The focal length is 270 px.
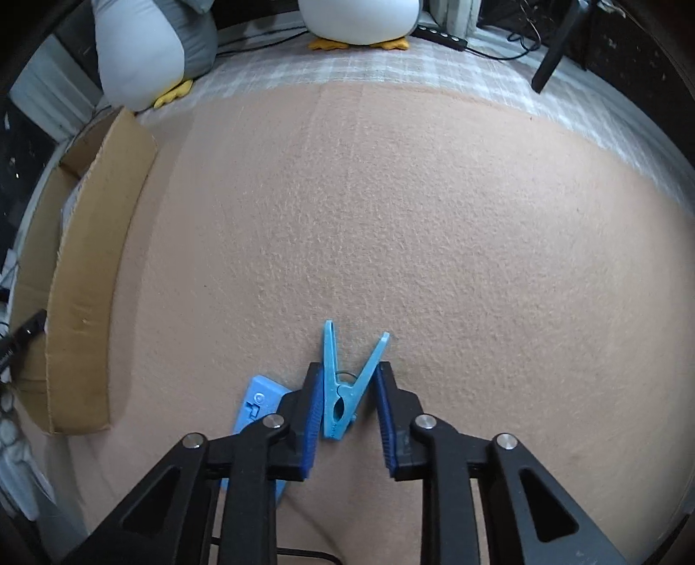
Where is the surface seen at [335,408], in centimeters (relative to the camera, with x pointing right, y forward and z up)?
(-0.6, 12.0, -5.0)

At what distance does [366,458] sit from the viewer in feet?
0.40

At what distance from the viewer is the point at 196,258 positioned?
0.15 metres

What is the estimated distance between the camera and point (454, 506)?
0.147 ft

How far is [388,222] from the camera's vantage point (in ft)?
0.47

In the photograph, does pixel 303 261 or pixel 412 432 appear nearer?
pixel 412 432

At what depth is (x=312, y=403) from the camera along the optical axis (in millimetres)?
92

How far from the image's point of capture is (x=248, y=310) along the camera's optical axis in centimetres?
14.0

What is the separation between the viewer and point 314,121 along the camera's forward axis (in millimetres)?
164

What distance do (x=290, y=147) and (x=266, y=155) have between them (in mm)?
17

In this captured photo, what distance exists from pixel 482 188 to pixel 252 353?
6.62 inches

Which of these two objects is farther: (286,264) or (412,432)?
(286,264)

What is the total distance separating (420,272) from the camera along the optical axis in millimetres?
136

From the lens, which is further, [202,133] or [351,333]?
[202,133]

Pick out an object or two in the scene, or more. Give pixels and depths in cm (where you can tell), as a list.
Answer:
- cardboard box (87, 283)
- tan mat (391, 217): 14.3 cm
- light blue clothespin (342, 386): 12.0 cm

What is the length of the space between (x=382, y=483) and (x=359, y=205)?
154 mm

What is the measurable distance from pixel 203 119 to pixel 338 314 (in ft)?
0.73

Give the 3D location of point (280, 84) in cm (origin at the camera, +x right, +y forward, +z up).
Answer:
(-6.3, 18.1, 20.1)
